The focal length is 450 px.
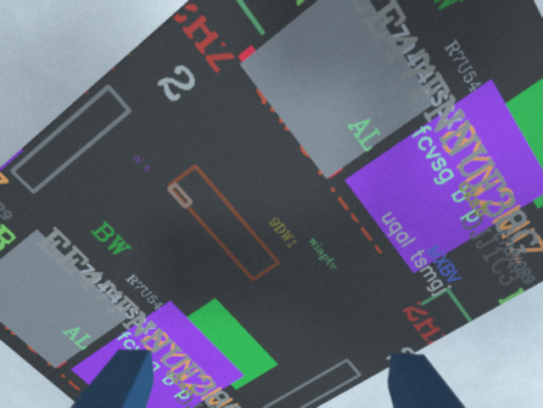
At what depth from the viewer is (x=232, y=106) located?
154 mm

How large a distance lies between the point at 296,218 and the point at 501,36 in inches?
3.55

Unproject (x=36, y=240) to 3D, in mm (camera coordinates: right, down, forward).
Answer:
(-90, 14, 173)

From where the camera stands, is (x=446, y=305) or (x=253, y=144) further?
(x=446, y=305)

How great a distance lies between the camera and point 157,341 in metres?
0.190

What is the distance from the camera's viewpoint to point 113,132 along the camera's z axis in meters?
0.157

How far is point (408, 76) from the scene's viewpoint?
0.149 meters

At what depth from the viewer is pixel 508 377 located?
22.0 cm

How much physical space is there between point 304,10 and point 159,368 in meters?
0.154

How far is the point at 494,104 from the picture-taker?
0.500ft

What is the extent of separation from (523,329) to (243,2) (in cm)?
18.7

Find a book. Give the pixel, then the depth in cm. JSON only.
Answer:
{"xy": [280, 198], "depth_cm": 16.6}

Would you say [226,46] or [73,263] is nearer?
[226,46]

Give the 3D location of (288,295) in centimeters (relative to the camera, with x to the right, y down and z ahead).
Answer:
(0.7, 3.7, 18.1)

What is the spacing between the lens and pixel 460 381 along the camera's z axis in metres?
0.221

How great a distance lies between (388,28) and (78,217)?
0.128 metres

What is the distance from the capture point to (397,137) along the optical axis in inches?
6.18

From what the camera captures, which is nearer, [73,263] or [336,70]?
[336,70]
